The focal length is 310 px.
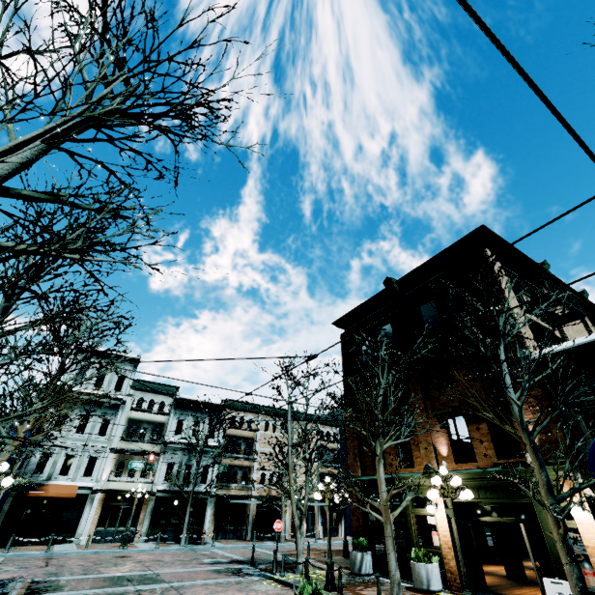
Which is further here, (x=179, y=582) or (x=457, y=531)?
(x=179, y=582)

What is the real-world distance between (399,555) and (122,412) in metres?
24.0

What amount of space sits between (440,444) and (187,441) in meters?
23.4

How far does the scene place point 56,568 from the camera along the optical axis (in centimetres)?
1508

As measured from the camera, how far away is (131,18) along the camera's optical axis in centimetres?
496

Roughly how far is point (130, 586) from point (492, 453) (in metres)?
15.0

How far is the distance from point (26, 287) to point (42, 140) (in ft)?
7.51

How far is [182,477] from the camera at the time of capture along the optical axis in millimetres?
27762

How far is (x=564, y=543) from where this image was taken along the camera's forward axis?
7190 millimetres

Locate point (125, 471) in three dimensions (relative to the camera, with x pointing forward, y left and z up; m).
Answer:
(25.98, 14.38, -14.60)

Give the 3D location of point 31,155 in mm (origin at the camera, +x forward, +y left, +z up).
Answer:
(3848, 3312, 1769)

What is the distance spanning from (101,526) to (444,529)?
81.9 ft

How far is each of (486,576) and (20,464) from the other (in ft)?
98.9

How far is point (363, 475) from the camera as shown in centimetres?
1699

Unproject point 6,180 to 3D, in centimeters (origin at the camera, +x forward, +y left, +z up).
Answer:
(362, 341, 137)

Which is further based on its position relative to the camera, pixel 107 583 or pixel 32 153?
pixel 107 583

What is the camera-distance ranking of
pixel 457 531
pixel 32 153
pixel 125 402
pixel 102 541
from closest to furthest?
pixel 32 153
pixel 457 531
pixel 102 541
pixel 125 402

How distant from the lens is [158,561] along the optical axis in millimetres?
17476

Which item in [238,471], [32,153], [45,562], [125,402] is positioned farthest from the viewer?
[238,471]

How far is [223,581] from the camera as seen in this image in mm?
13273

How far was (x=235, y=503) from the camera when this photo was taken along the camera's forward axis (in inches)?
1155

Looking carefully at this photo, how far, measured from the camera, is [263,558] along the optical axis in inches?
757

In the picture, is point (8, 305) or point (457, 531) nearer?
point (8, 305)
